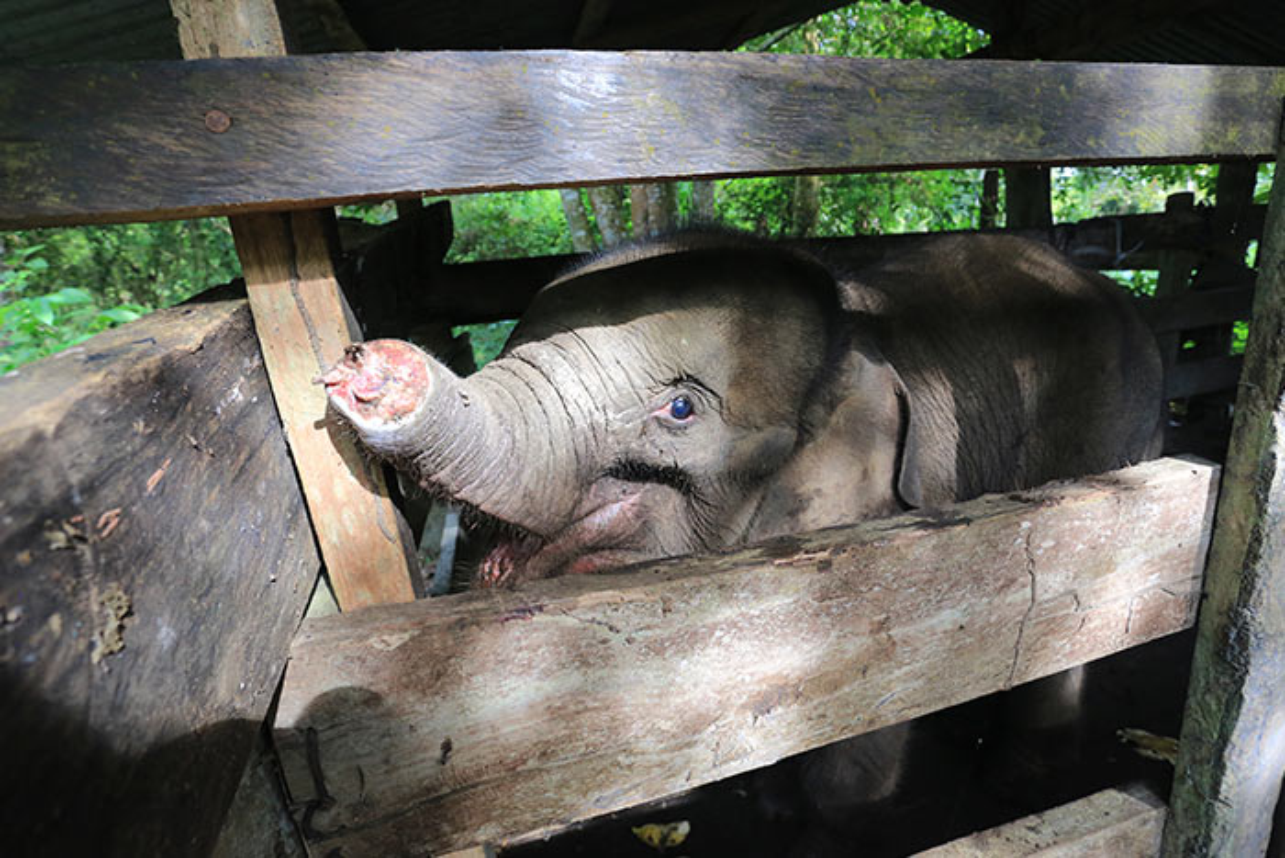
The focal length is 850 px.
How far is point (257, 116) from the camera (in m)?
0.551
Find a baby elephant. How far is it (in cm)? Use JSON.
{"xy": [764, 395], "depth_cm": 111.7}
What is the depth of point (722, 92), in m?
0.610
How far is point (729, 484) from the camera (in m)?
1.138
